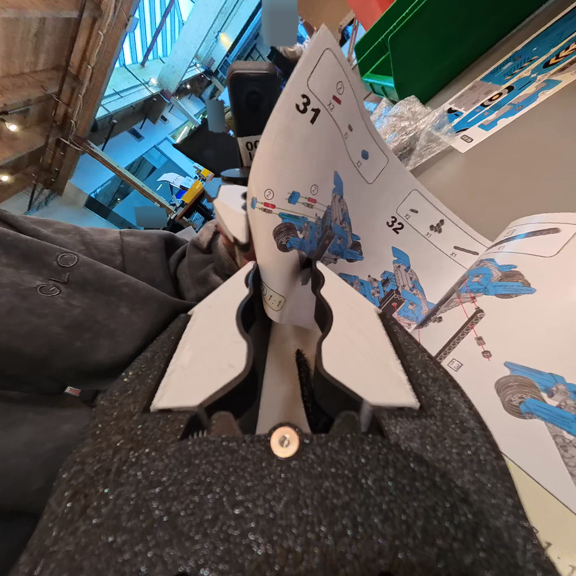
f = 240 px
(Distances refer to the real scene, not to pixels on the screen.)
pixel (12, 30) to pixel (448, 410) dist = 5503 mm
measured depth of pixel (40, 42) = 3358 mm
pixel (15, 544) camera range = 196 mm
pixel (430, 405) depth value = 62 mm
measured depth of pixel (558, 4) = 277 mm
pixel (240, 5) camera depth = 4657 mm
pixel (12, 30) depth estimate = 2964 mm
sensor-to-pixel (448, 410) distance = 61 mm
